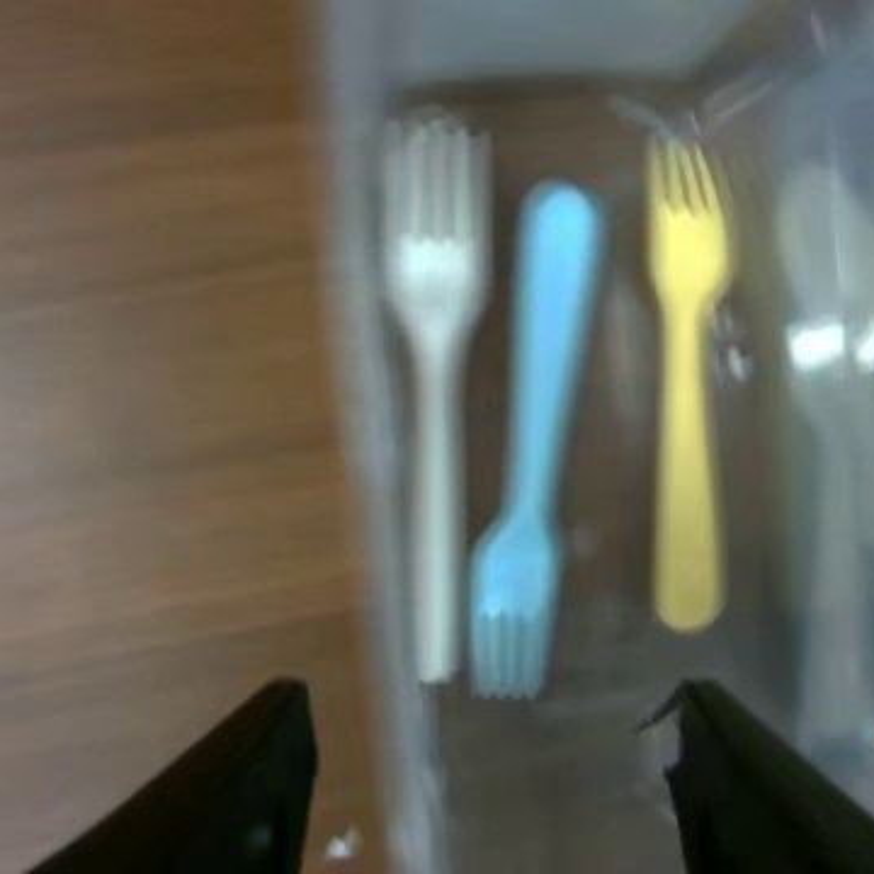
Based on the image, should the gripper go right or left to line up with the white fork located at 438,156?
left
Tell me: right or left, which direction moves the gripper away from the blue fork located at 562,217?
left
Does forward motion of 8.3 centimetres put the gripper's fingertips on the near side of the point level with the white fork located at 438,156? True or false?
True
